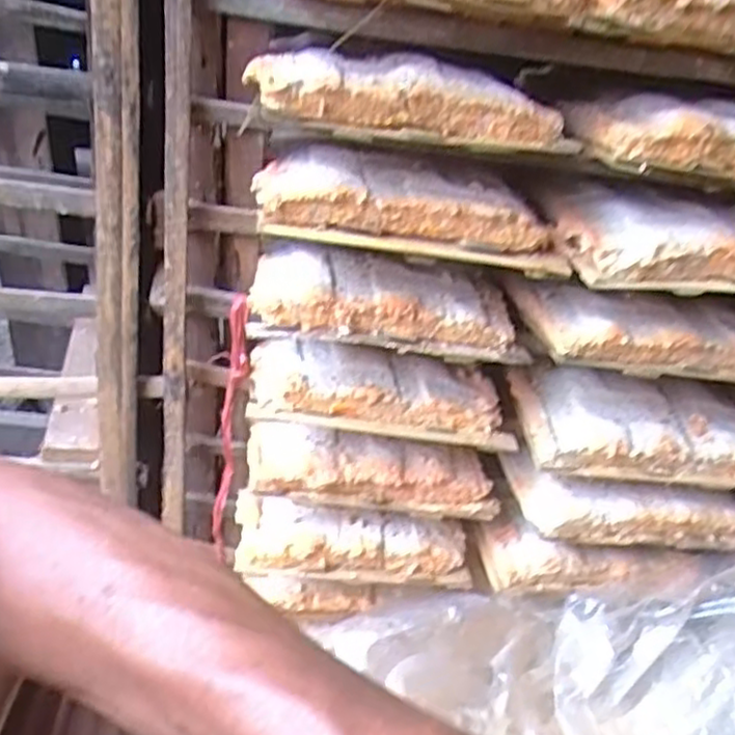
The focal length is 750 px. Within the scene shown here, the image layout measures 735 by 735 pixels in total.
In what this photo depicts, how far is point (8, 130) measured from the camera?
97.5 centimetres

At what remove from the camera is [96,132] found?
0.594m

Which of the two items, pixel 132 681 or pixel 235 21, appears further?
pixel 235 21

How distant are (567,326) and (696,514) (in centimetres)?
23.0

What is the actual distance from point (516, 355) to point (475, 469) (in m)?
0.148

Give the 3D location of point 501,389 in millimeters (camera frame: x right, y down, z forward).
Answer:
(127, 21, 707)

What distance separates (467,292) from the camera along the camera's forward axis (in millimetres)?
648

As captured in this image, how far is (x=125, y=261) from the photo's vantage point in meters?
0.638

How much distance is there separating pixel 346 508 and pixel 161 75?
40.3 centimetres

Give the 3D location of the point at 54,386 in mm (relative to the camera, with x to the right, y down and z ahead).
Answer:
(-299, 18, 713)

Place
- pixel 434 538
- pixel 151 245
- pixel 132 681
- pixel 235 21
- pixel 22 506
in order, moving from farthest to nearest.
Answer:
pixel 434 538 → pixel 151 245 → pixel 235 21 → pixel 22 506 → pixel 132 681

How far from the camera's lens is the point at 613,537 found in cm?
67.9

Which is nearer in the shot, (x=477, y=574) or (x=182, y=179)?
(x=182, y=179)

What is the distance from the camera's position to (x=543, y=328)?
62.4 cm

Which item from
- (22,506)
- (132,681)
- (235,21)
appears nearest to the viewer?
(132,681)

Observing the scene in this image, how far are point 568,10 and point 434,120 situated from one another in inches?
4.35

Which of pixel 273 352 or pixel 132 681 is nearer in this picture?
pixel 132 681

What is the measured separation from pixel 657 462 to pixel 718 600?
13.4 centimetres

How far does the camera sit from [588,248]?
0.566 m

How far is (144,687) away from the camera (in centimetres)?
23.3

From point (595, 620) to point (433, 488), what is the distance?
190 millimetres

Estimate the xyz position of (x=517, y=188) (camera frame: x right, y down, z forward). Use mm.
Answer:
(132, -158, 658)

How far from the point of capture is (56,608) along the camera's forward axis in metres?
0.260
